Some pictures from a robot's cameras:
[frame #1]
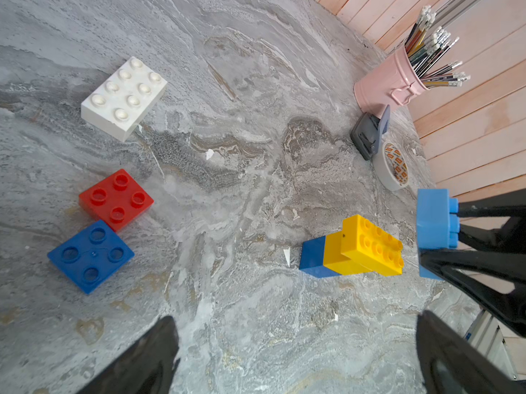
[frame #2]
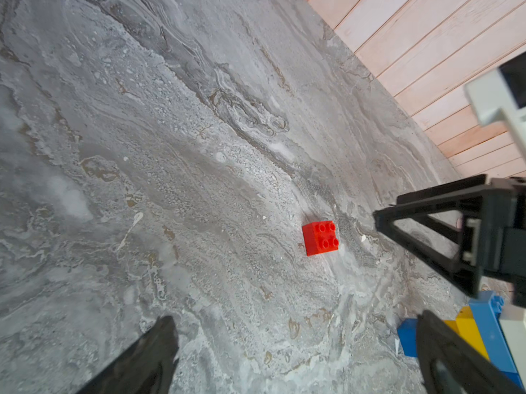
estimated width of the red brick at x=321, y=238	3.6 cm
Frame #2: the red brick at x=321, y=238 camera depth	25.8 cm
